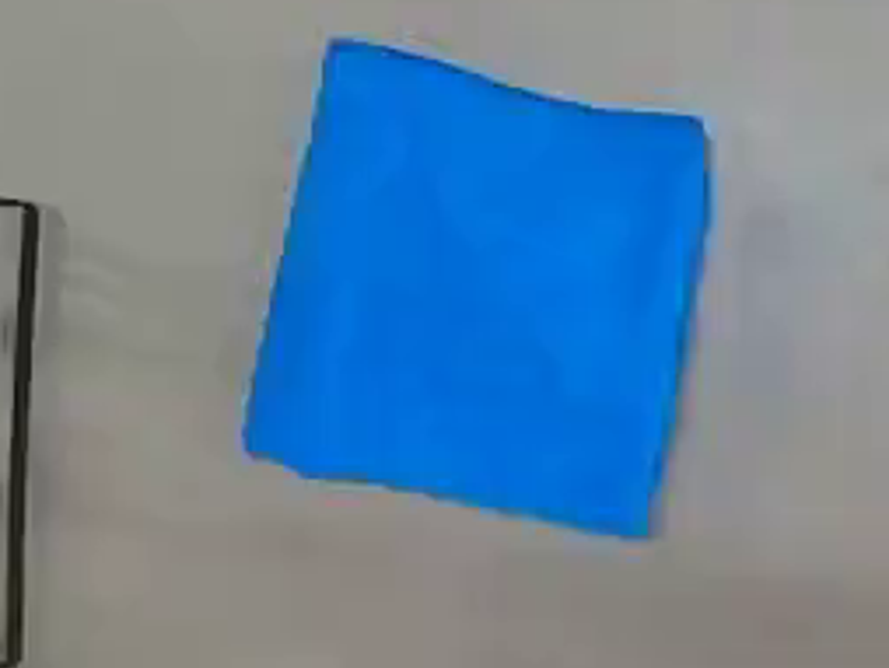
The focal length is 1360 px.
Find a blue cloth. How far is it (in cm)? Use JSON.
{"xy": [481, 302], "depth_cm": 58.7}
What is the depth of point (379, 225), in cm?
58.7
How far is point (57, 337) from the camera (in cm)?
65.1
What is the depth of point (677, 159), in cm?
57.8
